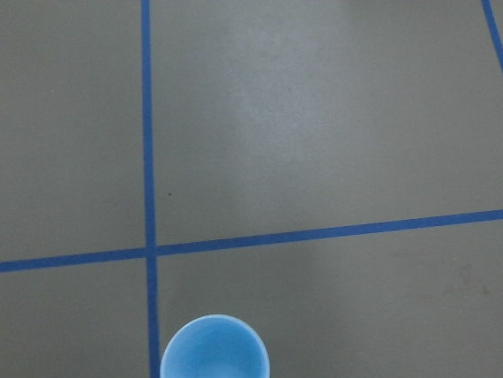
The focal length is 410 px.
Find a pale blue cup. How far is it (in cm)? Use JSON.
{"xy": [215, 362], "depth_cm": 35.6}
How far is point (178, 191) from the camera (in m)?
0.41
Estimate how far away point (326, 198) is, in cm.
40.6
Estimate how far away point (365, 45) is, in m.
0.46
